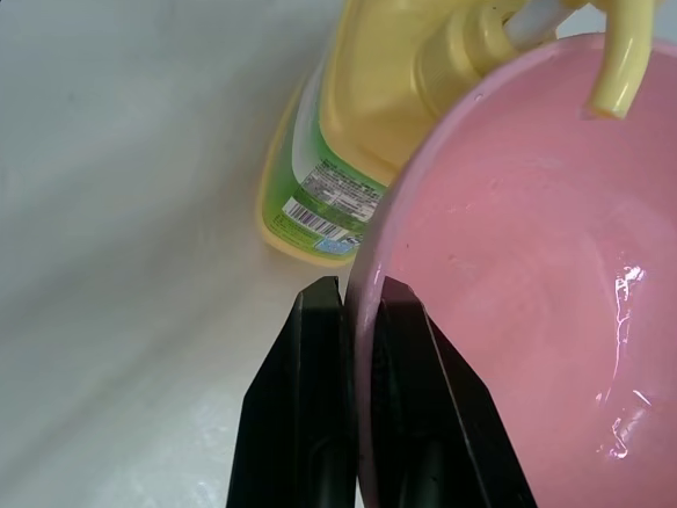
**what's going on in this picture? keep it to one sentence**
a black gripper has its two fingers on either side of the rim of a pink bowl, next to a yellow pump bottle with a green label on a pale surface.

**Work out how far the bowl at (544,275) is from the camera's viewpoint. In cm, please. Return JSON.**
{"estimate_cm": 13.8}

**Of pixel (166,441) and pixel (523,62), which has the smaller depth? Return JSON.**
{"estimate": "pixel (523,62)"}

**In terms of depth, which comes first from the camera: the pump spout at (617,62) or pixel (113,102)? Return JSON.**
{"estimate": "pump spout at (617,62)"}

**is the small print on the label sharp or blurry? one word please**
blurry

